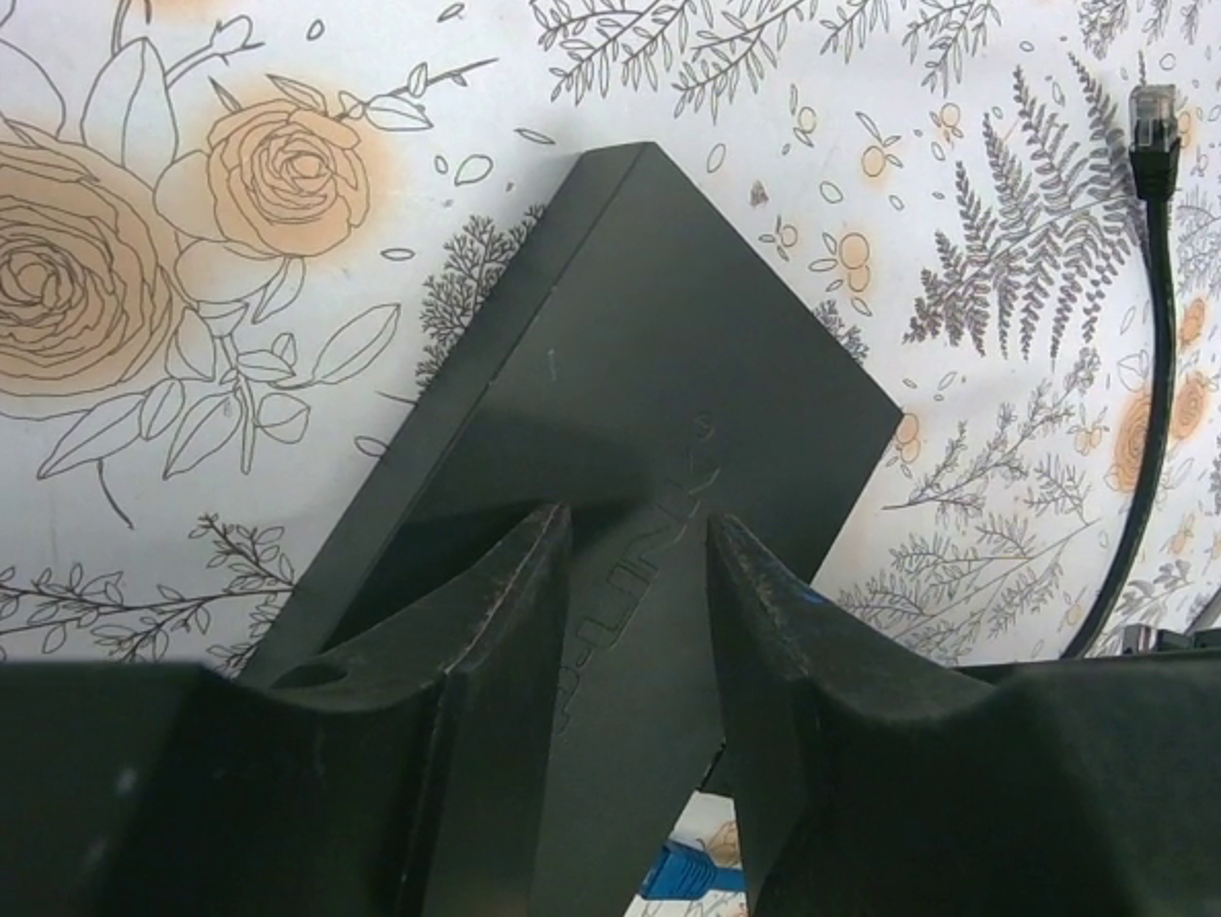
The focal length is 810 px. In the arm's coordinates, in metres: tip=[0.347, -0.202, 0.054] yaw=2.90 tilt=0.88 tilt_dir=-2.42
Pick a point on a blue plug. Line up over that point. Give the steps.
Blue plug: pixel (683, 874)
Where the gripper would land: (602, 513)
Gap right in the picture ~ 0.031 m
Gap up in the picture ~ -0.105 m
Picture right, in the arm's axes = (cos(yaw), sin(yaw)) = (cos(2.90), sin(2.90)) = (-0.971, 0.239)
Picture up, in the arm's axes = (-sin(yaw), cos(yaw)) = (-0.239, -0.971)
Move = gap right * picture right + gap up * picture up = 0.031 * (-0.971, 0.239) + (-0.105) * (-0.239, -0.971) = (-0.005, 0.109) m
New position = tip + move = (0.347, -0.202) + (-0.005, 0.109) = (0.342, -0.093) m
Length of the move = sqrt((-0.005)**2 + 0.109**2) = 0.109 m
Already lined up (within 0.02 m)? 0.109 >= 0.02, so no
